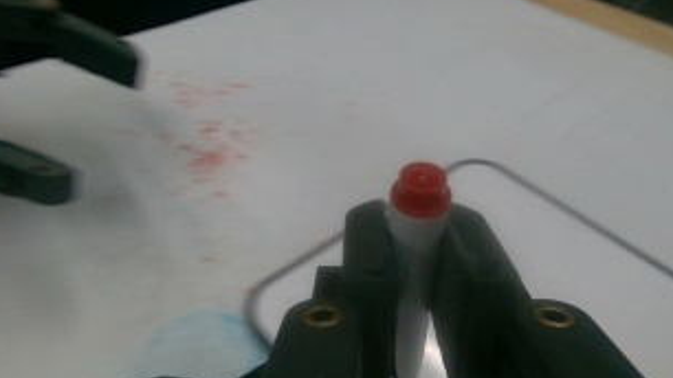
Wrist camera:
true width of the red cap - 11 mm
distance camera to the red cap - 88 mm
